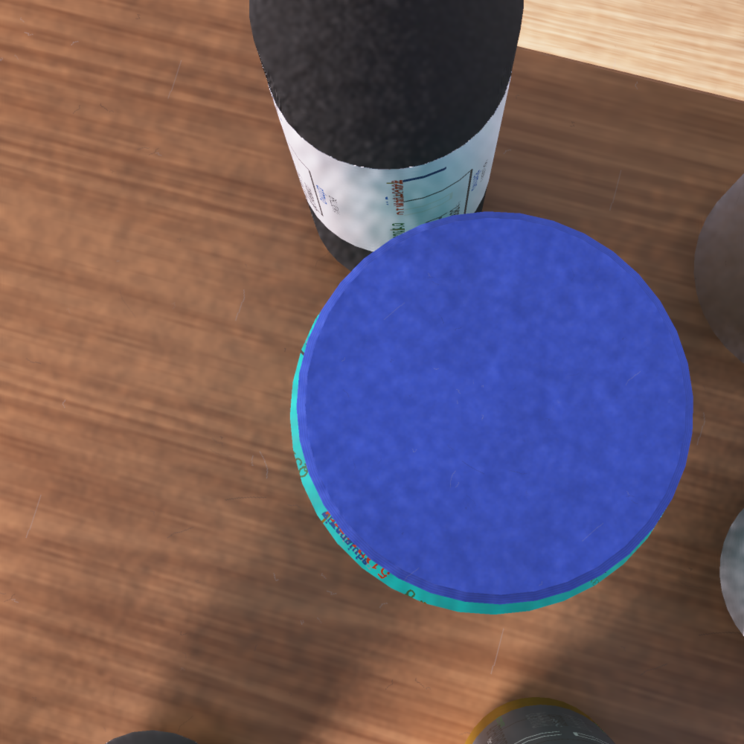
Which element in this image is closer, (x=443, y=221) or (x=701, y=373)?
(x=443, y=221)

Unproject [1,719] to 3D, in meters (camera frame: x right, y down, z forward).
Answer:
(-0.123, 0.115, 0.337)

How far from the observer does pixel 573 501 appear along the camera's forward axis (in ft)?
0.66

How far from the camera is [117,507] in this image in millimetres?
346

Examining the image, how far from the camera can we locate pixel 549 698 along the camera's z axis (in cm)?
32.9

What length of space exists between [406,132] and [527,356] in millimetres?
55

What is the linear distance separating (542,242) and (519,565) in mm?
66

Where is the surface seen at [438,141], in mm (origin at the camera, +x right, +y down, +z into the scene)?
(15, -52, 229)

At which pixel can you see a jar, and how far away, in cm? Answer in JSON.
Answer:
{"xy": [492, 413], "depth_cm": 20.5}

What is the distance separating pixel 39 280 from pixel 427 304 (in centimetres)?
19.9

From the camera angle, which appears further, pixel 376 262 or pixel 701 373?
pixel 701 373

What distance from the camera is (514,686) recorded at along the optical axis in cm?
33.2

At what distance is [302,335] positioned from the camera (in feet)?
1.16

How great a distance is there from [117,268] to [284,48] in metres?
0.17

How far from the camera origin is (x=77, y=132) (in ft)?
1.20

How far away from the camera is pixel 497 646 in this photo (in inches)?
13.16

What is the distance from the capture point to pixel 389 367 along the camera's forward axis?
0.679 ft

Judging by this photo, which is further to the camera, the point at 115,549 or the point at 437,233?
the point at 115,549
